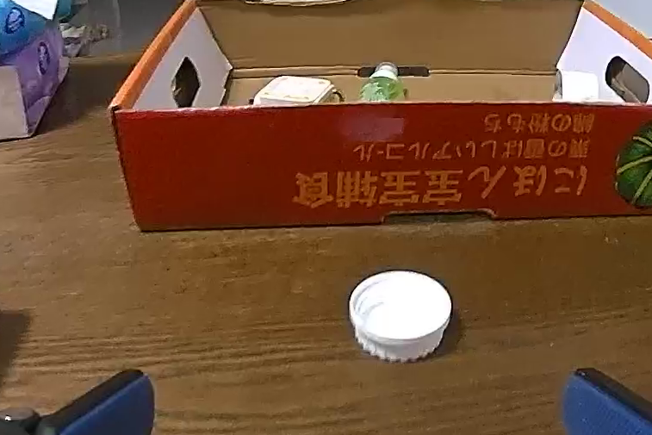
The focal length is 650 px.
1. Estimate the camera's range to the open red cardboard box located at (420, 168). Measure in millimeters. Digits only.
316
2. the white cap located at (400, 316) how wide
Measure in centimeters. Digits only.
4.1
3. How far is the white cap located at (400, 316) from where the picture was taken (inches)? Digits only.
10.0
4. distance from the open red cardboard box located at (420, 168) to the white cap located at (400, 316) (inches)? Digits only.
3.5
